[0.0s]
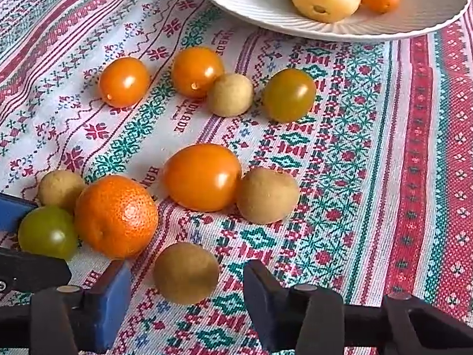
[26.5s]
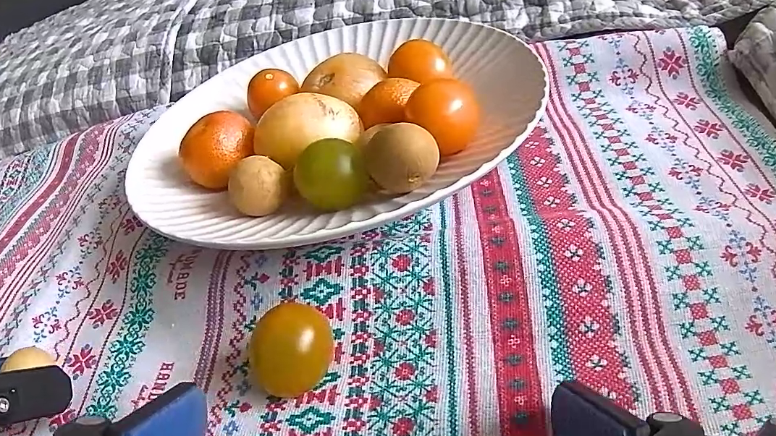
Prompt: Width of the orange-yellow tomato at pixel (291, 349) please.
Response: 2.9 centimeters

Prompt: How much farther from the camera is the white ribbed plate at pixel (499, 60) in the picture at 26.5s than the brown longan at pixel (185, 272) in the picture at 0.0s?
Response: 9.1 centimeters

